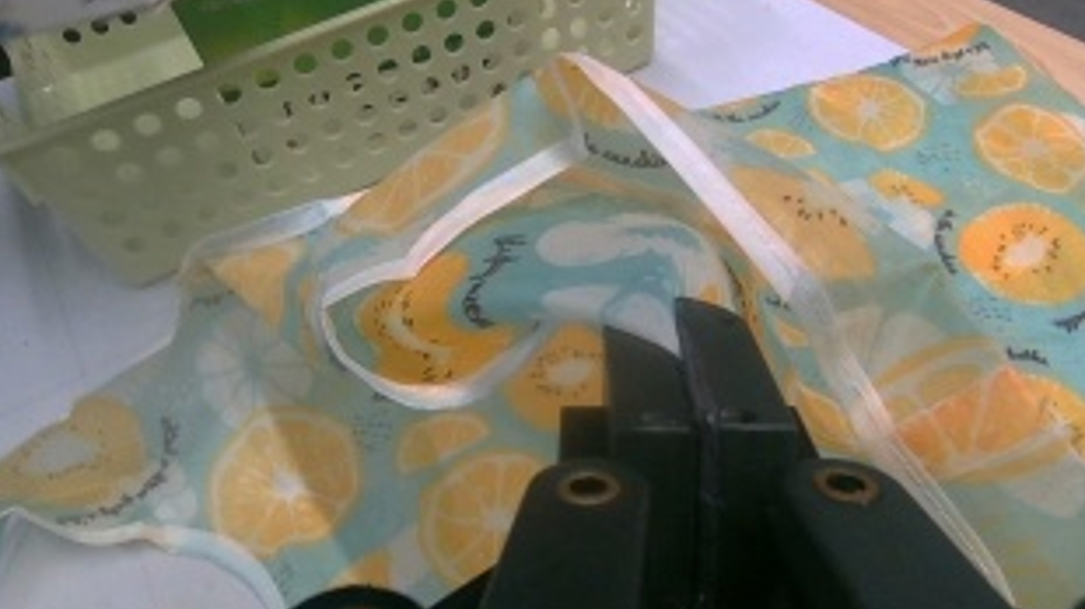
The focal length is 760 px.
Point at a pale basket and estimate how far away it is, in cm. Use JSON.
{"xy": [334, 96], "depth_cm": 30.4}
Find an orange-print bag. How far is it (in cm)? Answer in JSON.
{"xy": [985, 253], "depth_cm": 28.2}
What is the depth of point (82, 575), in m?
0.241
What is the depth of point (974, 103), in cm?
33.1
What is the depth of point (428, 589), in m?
0.224
